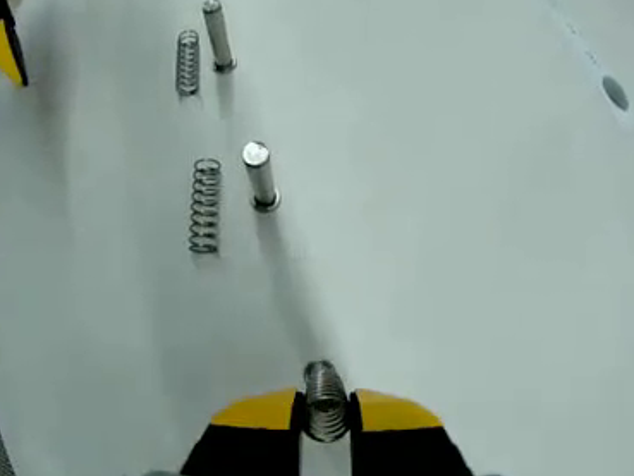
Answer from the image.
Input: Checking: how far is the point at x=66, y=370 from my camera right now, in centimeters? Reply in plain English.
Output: The depth is 17.2 centimeters.
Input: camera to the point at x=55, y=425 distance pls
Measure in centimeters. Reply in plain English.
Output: Roughly 16.2 centimeters.
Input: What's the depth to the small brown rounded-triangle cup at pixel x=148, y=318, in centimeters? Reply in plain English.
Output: I can't find the small brown rounded-triangle cup in this picture.
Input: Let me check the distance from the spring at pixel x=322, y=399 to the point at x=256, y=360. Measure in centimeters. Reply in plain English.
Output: The distance is about 7.6 centimeters.
